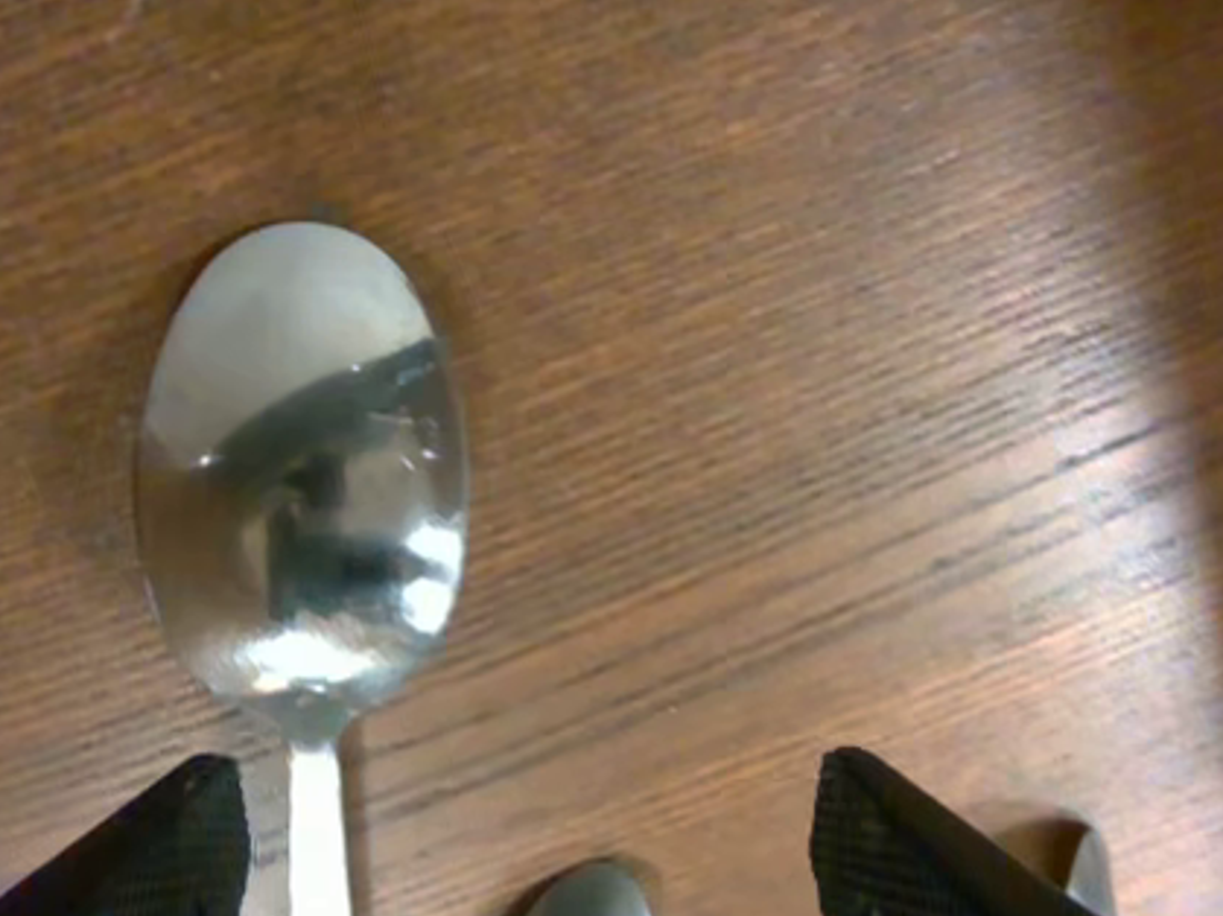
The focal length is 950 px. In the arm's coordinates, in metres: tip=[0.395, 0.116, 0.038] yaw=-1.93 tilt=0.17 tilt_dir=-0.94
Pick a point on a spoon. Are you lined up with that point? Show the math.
Spoon: at (302, 494)
Where the gripper would land: (500, 587)
Error right in the picture ~ -0.026 m
Error up in the picture ~ 0.020 m
Picture right, in the arm's axes = (cos(yaw), sin(yaw)) = (cos(-1.93), sin(-1.93)) = (-0.352, -0.936)
Picture up, in the arm's axes = (-sin(yaw), cos(yaw)) = (0.936, -0.352)
Move = error right * picture right + error up * picture up = -0.026 * (-0.352, -0.936) + 0.020 * (0.936, -0.352) = (0.028, 0.017) m
Goal = tip + move = (0.395, 0.116) + (0.028, 0.017) = (0.423, 0.133) m
Length of the move = sqrt(0.028**2 + 0.017**2) = 0.033 m
Lined up (within 0.02 m)? 0.033 >= 0.02, so no
